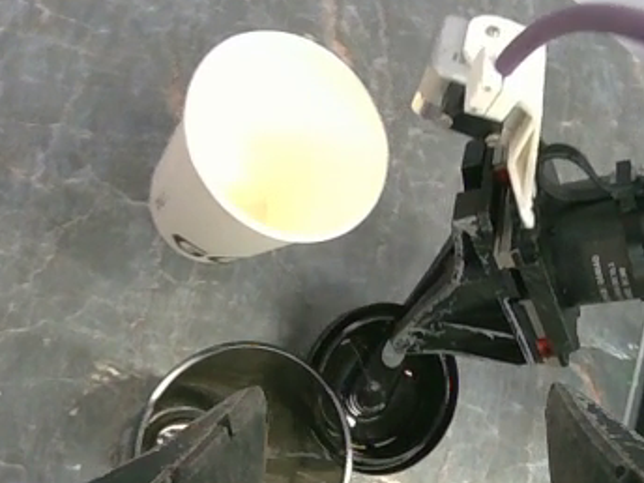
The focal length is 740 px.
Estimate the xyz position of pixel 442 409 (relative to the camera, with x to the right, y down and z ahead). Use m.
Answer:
(0.066, 0.091, 0.391)

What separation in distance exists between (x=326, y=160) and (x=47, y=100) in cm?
14.1

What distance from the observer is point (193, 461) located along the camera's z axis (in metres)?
0.103

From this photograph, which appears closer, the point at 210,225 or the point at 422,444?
the point at 210,225

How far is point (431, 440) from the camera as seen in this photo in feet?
1.264

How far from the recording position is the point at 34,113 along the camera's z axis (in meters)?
0.375

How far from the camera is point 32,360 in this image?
1.139 feet

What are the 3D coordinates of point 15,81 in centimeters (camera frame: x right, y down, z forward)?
(-14.4, -7.5, 37.5)

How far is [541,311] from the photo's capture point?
0.309 metres

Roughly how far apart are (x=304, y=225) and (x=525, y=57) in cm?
13.9

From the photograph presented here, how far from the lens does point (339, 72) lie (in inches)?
12.79

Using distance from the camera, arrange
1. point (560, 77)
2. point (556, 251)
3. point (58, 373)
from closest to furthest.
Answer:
point (556, 251) → point (58, 373) → point (560, 77)

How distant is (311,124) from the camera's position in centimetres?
33.5

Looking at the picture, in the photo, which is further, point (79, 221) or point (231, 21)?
point (231, 21)

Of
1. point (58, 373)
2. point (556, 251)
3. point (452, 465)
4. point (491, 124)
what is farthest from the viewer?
point (452, 465)

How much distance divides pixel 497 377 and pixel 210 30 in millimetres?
270

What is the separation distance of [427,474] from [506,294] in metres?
0.159

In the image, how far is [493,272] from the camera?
1.016 ft

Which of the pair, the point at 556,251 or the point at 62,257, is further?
the point at 62,257

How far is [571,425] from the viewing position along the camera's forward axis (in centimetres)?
11.4

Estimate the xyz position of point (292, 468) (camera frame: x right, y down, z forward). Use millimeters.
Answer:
(-13, 103, 328)

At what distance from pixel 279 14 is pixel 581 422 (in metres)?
0.383

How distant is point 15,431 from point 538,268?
239mm
